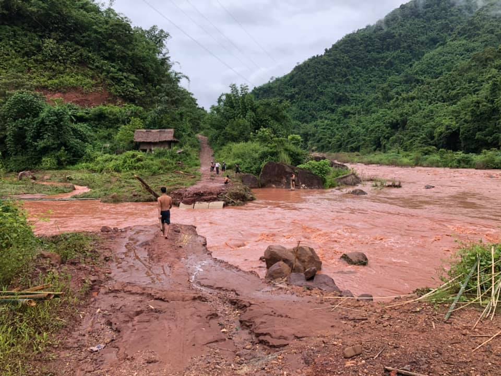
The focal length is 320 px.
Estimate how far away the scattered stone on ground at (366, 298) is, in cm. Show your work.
Edge pixels: (357, 297), (373, 298)
Real size ~ 26.5 cm
Size in pixels = sqrt((373 - 357)**2 + (298 - 297)**2) = 16 px
Distance = focal length * real size / size in pixels = 320 * 26.5 / 16 = 530.0 cm
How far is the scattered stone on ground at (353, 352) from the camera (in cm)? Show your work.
Edge pixels: (343, 354), (361, 349)
Real size ~ 21.6 cm
Size in pixels = sqrt((361 - 343)**2 + (354 - 349)**2) = 19 px
Distance = focal length * real size / size in pixels = 320 * 21.6 / 19 = 363.8 cm
